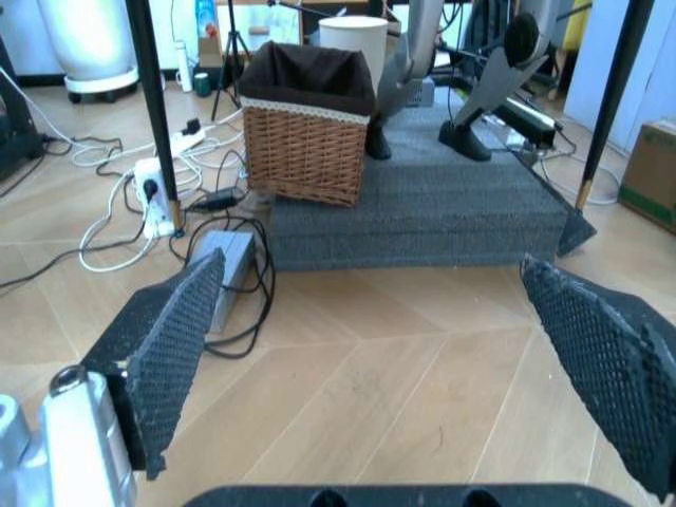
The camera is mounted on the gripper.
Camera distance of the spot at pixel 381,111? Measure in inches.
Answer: 41.1
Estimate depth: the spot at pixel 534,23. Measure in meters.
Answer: 0.837
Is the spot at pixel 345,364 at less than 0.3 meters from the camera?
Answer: no
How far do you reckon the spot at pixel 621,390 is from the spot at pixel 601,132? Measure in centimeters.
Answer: 107.1
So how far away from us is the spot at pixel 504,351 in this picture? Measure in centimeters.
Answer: 72.0
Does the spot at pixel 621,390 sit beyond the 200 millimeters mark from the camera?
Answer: no
